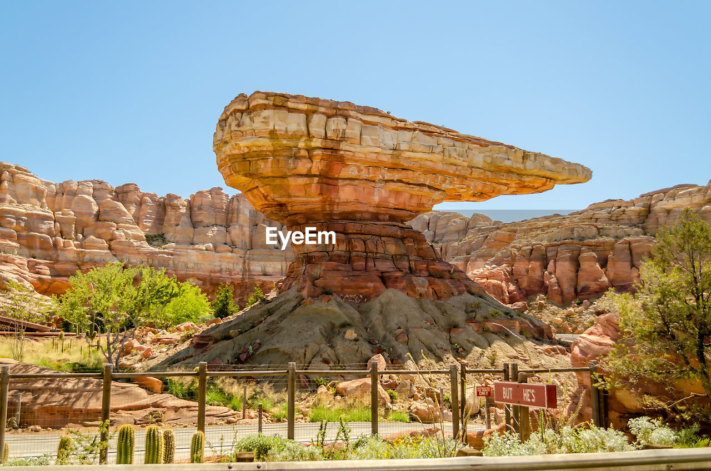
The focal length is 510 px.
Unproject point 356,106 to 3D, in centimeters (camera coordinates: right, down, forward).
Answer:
(3, -496, 1950)

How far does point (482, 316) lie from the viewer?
774 inches

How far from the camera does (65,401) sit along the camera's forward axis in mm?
11016

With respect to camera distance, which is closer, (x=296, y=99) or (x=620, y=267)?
(x=296, y=99)

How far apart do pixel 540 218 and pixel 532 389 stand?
5060 centimetres

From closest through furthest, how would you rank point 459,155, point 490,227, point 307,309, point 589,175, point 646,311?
point 646,311 → point 307,309 → point 459,155 → point 589,175 → point 490,227

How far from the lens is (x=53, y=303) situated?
23797 millimetres

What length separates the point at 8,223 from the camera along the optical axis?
52031mm

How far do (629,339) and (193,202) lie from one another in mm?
71302

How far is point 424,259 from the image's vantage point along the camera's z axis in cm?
2195

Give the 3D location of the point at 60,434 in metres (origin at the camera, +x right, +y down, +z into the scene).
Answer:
(-5.77, 3.89, 9.93)

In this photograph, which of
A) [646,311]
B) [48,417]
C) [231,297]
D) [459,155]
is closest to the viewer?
[646,311]

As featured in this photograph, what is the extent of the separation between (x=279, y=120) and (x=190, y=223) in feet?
185

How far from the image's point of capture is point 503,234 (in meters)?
53.0

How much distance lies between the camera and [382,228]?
21.2 metres

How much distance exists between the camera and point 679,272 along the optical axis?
7809 millimetres

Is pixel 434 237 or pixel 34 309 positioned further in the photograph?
pixel 434 237

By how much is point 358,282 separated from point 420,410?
730 centimetres

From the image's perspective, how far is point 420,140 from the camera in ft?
66.8

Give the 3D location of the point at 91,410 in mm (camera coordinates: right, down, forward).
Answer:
(-5695, 3774, 10969)

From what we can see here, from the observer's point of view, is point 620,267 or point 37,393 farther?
point 620,267

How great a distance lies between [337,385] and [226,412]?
307 centimetres

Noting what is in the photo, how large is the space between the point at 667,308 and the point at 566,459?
6.09m
